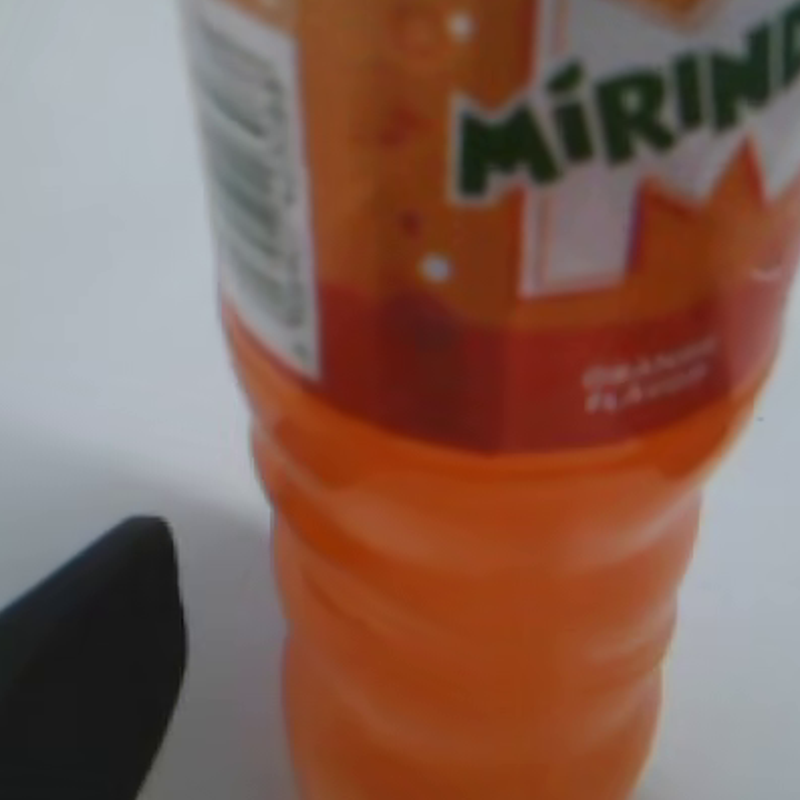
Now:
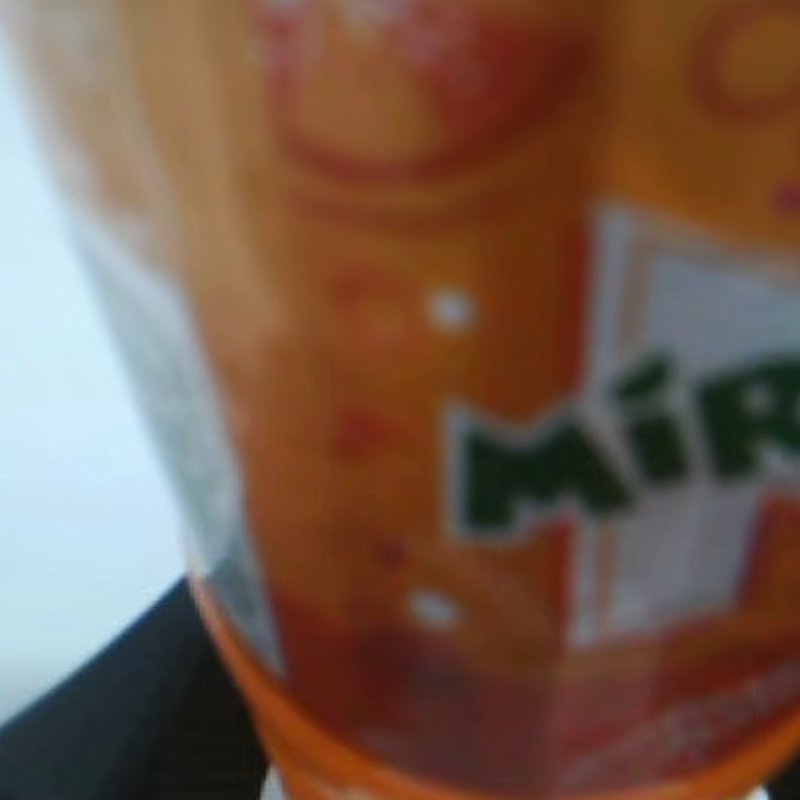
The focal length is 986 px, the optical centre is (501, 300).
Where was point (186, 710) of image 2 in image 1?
on the gripper
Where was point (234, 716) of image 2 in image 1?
on the gripper
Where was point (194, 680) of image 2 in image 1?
on the gripper
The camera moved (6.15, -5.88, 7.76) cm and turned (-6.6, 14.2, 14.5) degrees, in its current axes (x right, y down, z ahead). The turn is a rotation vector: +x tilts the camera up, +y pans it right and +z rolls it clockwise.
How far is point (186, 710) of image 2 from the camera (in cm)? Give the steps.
In image 1: it moves with the camera, so can't triangulate
Estimated depth ≈ 7.8 cm
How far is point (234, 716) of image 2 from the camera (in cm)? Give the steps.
In image 1: it moves with the camera, so can't triangulate
Estimated depth ≈ 7.8 cm
